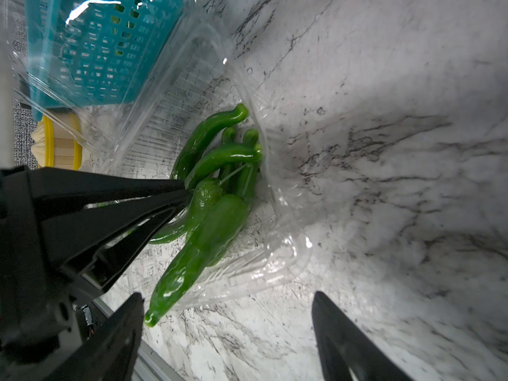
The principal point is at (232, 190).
the fingertips are the origin. camera axes are x right, y down, z forward. where is the small green pepper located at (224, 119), in mm?
=> (-3, -98, 73)
